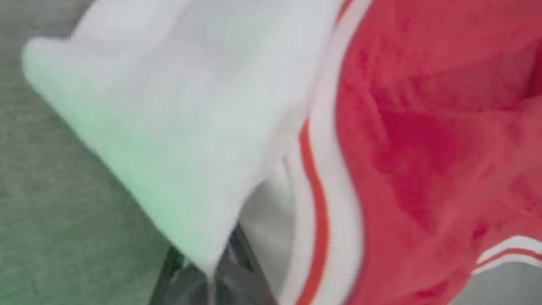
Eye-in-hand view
Query: At what distance from the camera does the spot at (83, 297) appear? Give it in inches.
Result: 3.6 inches
Query: What depth would a depth sensor at the camera report for the spot at (54, 145)? Give it in inches.
Result: 3.4 inches
Query: dist the spot at (27, 127) to the spot at (46, 295)? Give it in inches.
Result: 1.7 inches
Query: Camera distance of the spot at (61, 19)? Give it in inches.
Result: 3.4 inches
